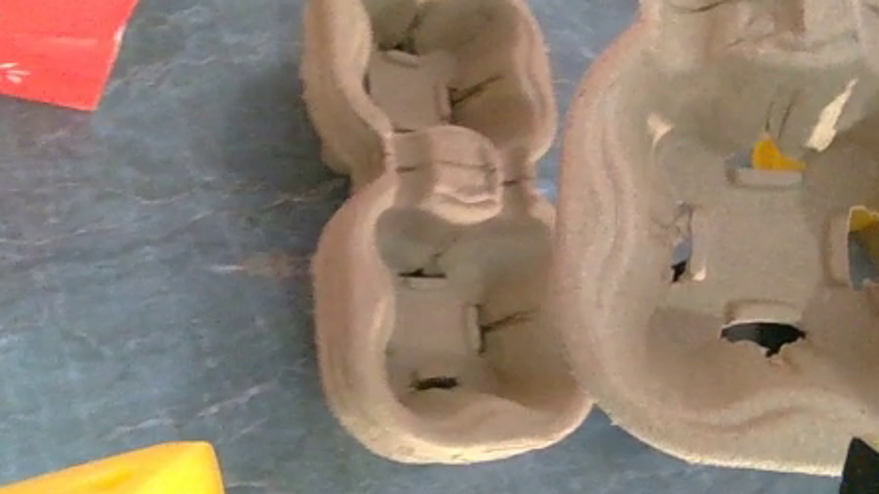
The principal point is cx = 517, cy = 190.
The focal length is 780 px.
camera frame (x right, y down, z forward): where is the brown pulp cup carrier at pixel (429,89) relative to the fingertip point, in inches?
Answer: (-1.7, -3.2, 10.6)
